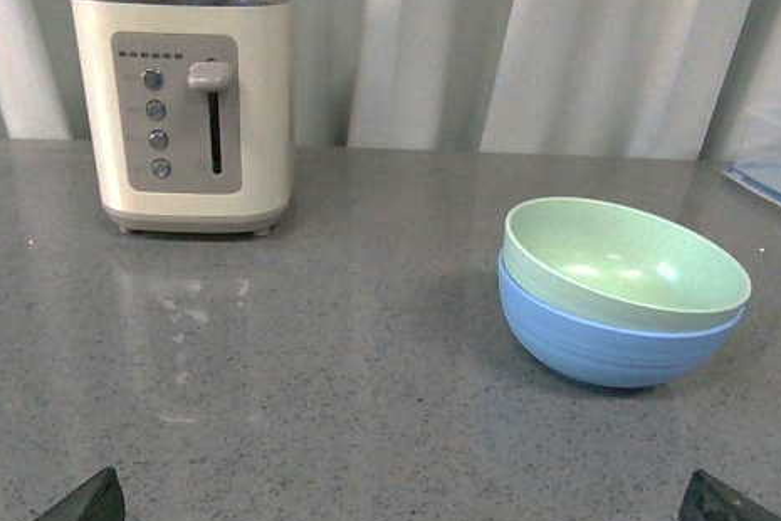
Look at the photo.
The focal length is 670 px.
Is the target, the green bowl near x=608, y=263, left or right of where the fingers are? right
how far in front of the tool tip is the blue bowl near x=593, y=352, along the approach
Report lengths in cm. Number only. 22.5
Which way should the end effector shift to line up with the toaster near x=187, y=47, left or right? left
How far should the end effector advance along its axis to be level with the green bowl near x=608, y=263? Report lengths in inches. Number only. 13.2
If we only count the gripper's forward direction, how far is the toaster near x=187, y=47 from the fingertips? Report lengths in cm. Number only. 41.3
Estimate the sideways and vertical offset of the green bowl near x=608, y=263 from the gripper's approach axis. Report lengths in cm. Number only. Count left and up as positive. [-17.4, -10.0]
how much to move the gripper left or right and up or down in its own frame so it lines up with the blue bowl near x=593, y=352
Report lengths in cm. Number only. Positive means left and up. [-12.7, -10.5]
